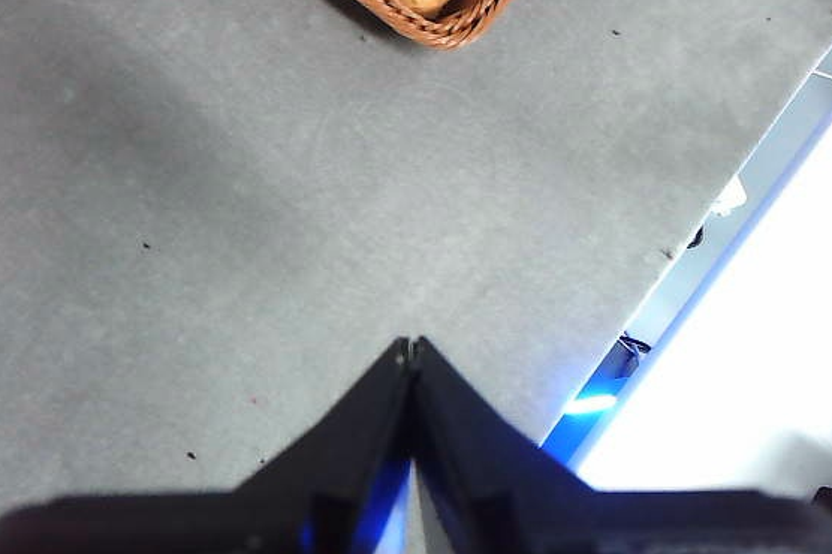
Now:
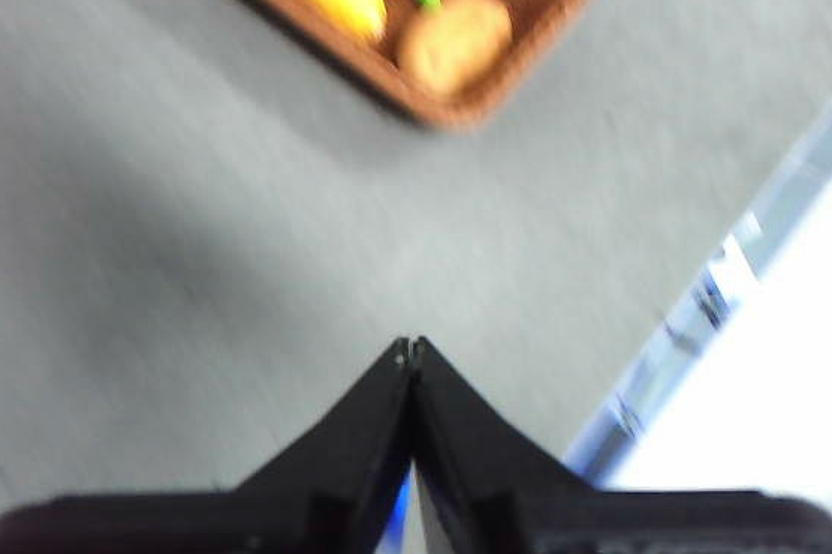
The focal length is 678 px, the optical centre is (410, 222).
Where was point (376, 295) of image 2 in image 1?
[359, 240]
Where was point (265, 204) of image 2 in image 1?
[229, 139]
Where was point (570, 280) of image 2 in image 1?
[571, 216]
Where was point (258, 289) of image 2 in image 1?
[226, 237]
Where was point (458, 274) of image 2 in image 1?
[449, 213]
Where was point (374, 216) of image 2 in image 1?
[354, 149]
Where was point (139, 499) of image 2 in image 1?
on the gripper
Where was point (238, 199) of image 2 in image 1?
[197, 134]
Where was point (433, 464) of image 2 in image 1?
on the gripper
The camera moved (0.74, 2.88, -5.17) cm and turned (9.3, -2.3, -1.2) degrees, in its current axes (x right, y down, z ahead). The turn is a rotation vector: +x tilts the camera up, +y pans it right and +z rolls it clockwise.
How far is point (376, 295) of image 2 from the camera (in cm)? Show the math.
Same point in image 1: (359, 240)
Lens distortion: small
Without the rotation = (359, 240) rotated by (-9.3, 2.3, 1.2) degrees = (384, 351)
Shift in y = 351 - 295 = 56 px
Pixels from centre = 351 - 222 = 129 px
Depth = (focal length * move down - pixels from centre * move ahead) / shift = (678 * 2.88 - 129 * (-5.17)) / 56 = (1952.64 - (-666.93)) / 56 = 2619.57 / 56 = 46.8 cm
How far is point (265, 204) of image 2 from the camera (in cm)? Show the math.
Same point in image 1: (229, 139)
Lens distortion: small
Without the rotation = (229, 139) rotated by (-9.3, 2.3, 1.2) degrees = (260, 246)
Shift in y = 246 - 204 = 42 px
Pixels from centre = 246 - 222 = 24 px
Depth = (focal length * move down - pixels from centre * move ahead) / shift = (678 * 2.88 - 24 * (-5.17)) / 42 = (1952.64 - (-124.08)) / 42 = 2076.72 / 42 = 49.4 cm
